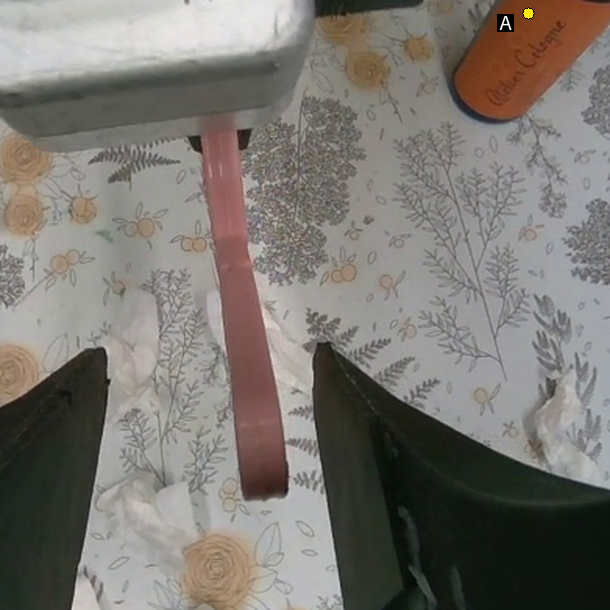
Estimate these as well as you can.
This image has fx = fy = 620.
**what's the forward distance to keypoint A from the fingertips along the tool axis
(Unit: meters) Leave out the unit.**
0.221

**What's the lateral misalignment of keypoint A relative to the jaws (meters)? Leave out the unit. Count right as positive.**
+0.158

